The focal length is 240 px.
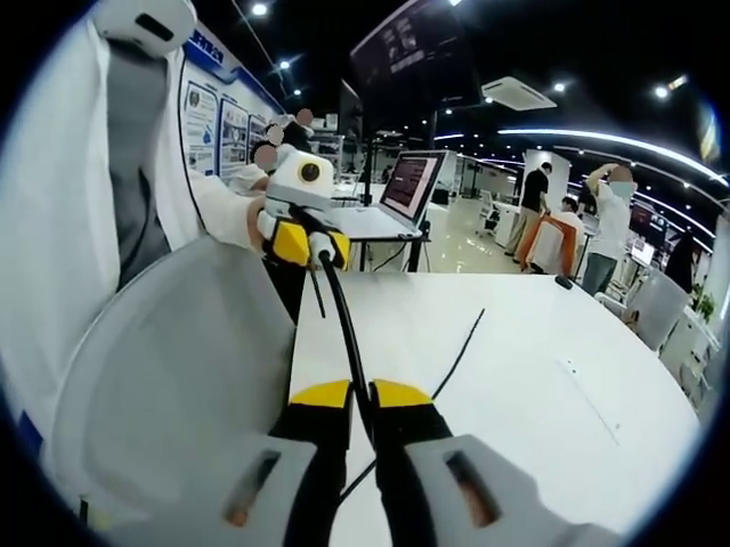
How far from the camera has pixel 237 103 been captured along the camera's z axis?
210.3 centimetres

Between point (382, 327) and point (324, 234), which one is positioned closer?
point (324, 234)

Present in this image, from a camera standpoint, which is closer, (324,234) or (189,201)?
(324,234)

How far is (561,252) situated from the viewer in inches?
72.79

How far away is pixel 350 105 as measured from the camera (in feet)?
4.042

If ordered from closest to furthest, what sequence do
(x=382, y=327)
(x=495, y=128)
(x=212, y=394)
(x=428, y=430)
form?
(x=428, y=430) < (x=212, y=394) < (x=382, y=327) < (x=495, y=128)

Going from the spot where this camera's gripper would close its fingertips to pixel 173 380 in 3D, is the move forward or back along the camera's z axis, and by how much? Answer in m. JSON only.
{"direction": "forward", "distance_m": 0.052}

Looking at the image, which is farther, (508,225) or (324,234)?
(508,225)

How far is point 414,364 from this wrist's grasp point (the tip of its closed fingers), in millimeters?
315

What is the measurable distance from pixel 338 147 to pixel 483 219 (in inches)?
118.59

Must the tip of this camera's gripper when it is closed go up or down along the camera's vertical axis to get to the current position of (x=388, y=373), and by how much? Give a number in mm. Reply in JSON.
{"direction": "down", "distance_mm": 110}

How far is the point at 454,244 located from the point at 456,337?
3.270 metres

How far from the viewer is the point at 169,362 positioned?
17.9 centimetres

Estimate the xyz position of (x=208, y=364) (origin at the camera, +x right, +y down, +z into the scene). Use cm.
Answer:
(-19.7, 11.4, 24.1)

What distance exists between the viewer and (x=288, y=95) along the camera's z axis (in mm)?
3444

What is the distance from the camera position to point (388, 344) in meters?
0.457

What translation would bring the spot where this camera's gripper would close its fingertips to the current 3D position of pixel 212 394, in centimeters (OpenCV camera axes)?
(-19.2, 8.8, 10.1)

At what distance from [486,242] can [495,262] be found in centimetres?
97.6

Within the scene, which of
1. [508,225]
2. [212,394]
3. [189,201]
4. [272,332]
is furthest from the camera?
[508,225]

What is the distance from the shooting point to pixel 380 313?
0.550m

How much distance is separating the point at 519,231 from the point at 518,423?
11.355 feet

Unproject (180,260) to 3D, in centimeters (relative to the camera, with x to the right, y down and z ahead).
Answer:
(-22.9, -1.7, 23.5)

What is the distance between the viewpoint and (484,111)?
3.426 meters

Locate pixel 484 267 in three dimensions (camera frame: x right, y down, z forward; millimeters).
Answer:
(1505, -87, 2764)

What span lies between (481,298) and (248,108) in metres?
3.502

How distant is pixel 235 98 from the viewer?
6.614 ft

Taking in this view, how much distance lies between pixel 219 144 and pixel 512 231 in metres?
4.112
